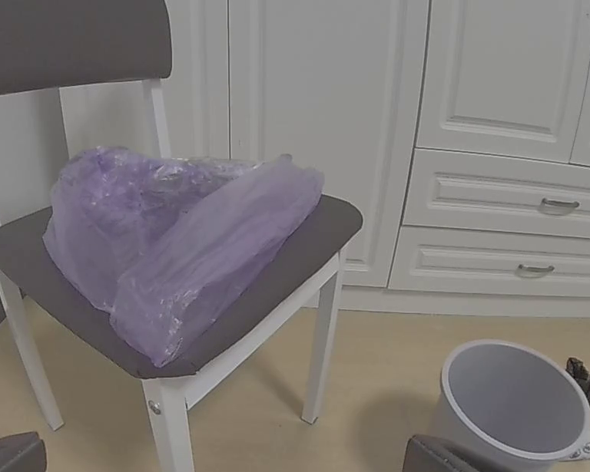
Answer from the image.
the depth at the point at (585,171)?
0.873m

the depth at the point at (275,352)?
0.898m

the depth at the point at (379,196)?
0.907m

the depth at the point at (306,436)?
0.693m

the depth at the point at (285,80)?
0.790m

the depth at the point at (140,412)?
0.695m

